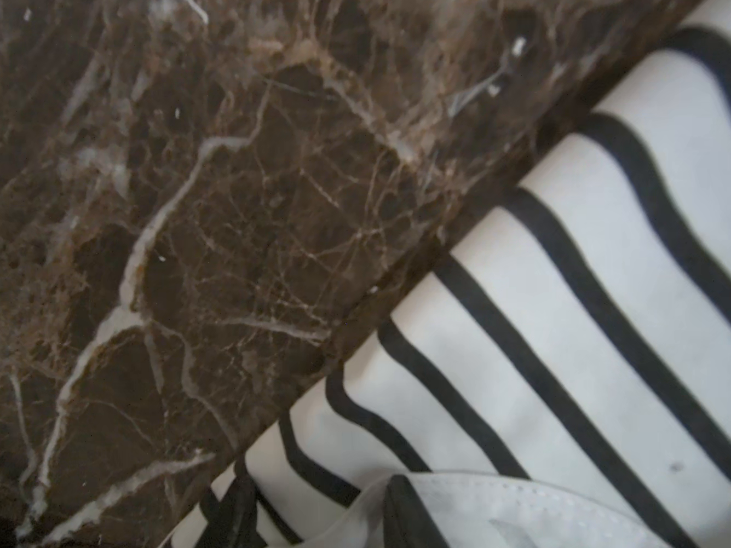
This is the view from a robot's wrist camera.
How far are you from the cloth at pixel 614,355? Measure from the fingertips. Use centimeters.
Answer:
7.3 cm.
